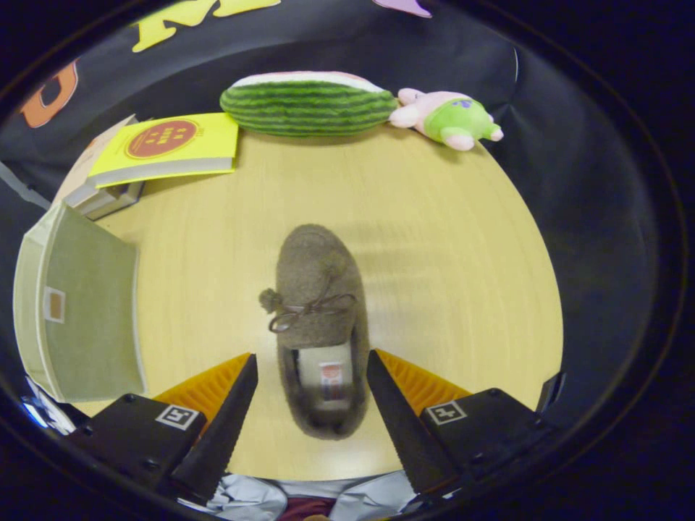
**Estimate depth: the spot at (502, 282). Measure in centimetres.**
29

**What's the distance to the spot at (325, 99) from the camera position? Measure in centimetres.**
26

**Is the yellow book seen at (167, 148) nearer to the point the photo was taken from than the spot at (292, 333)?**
no

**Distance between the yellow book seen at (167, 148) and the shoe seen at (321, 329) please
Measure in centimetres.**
40

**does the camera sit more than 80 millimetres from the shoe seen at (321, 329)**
yes

